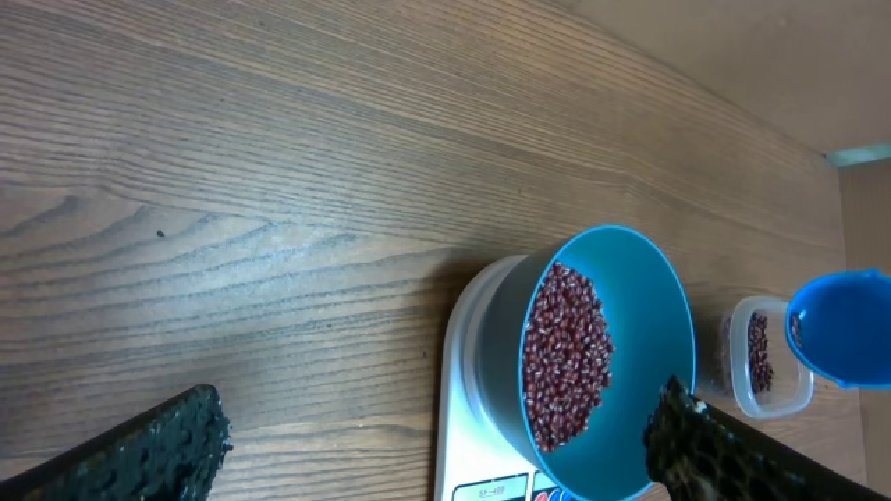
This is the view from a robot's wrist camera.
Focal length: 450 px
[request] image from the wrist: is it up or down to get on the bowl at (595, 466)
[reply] Down
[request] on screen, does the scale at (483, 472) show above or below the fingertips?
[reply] Below
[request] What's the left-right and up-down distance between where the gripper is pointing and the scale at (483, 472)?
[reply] Right: 26 millimeters and down: 202 millimeters
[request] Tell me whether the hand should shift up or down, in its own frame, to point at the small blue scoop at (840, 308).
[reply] Down
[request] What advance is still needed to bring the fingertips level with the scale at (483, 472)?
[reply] 142 millimeters
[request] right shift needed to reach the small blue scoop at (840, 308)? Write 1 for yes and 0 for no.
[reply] 1
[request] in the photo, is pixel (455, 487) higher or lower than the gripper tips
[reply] Lower
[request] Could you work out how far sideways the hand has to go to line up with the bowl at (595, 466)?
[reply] Right: 99 millimeters
